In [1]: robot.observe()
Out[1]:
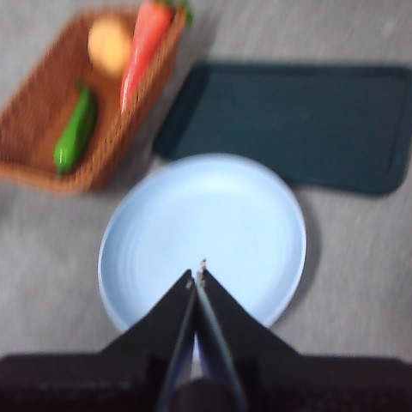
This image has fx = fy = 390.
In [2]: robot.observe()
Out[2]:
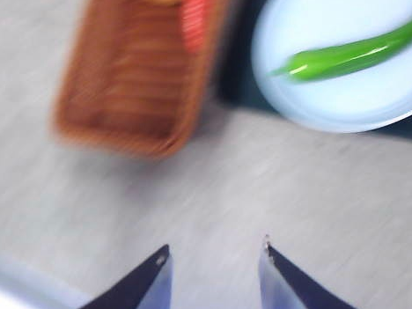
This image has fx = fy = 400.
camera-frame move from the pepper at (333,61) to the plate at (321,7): 0.00 metres left, 0.07 metres up and 0.04 metres forward
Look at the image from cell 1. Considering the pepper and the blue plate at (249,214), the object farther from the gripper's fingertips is the pepper.
